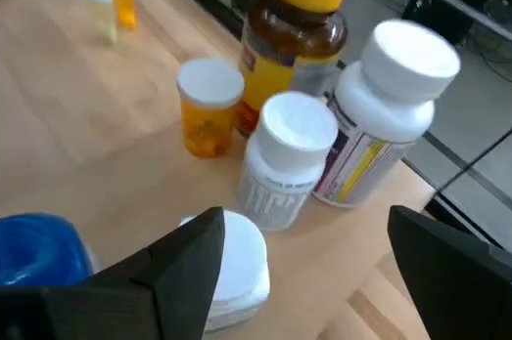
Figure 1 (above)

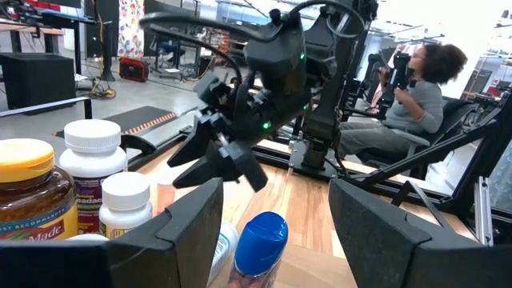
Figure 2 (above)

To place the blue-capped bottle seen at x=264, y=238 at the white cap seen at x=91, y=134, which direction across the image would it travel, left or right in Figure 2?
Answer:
Left.
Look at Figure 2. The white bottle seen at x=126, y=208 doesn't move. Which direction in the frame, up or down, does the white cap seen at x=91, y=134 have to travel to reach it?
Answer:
Down.
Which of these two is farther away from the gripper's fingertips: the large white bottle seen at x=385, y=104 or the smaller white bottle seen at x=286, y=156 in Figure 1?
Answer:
The large white bottle.
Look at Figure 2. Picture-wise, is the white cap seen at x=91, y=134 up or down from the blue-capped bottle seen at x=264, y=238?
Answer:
Up.
